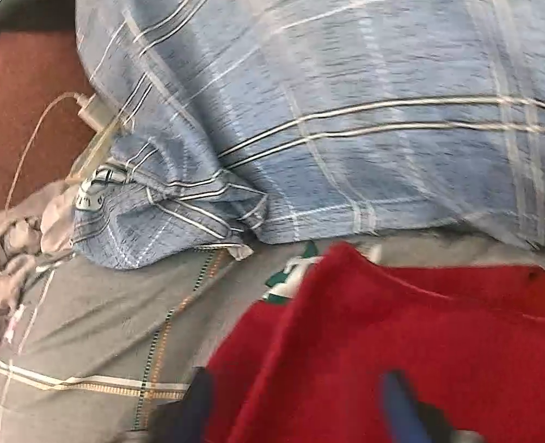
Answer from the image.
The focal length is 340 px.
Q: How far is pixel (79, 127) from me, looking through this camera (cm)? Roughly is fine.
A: I'd say 45 cm.
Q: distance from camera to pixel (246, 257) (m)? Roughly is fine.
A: Around 0.34 m.
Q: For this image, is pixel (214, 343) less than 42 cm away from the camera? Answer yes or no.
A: yes
